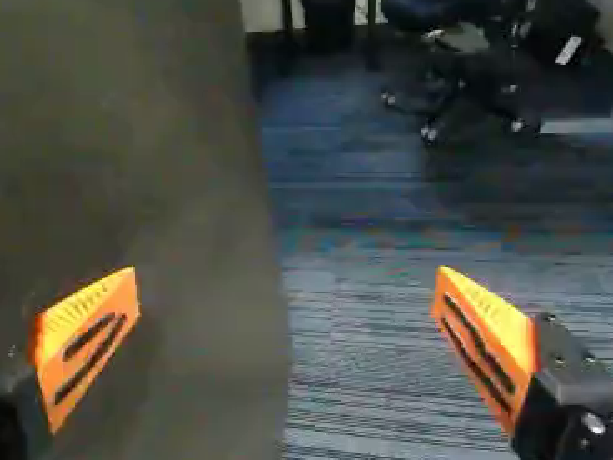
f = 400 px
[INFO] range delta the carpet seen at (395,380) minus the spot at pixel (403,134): -78 cm.
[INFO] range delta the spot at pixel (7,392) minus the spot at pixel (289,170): -156 cm.
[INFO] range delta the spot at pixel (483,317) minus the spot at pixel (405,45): -241 cm.
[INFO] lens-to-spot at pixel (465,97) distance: 195 cm.
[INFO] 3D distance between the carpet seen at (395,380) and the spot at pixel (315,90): 164 cm.
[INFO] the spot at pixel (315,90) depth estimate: 218 cm.
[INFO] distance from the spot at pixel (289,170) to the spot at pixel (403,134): 57 cm.
